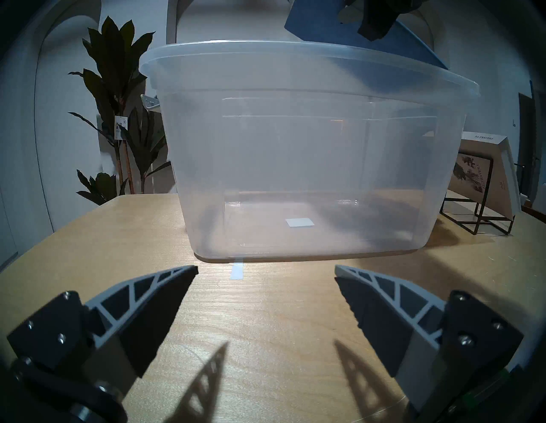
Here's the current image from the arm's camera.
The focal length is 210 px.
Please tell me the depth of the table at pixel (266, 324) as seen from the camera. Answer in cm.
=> The camera depth at the table at pixel (266, 324) is 17.2 centimetres.
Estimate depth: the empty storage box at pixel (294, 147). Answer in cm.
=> The photo places the empty storage box at pixel (294, 147) at a depth of 20.8 centimetres.
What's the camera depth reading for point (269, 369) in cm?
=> The depth of point (269, 369) is 13.4 centimetres.
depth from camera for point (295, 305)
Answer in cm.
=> The photo places point (295, 305) at a depth of 19.3 centimetres.
